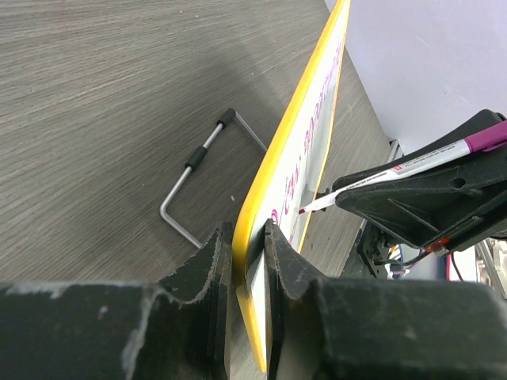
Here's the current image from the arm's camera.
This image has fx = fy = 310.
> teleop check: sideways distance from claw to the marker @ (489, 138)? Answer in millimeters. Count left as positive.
-154
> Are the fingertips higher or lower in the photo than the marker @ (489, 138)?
lower
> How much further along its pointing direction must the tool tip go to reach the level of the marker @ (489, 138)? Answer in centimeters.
7
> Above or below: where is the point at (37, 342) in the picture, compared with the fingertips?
below
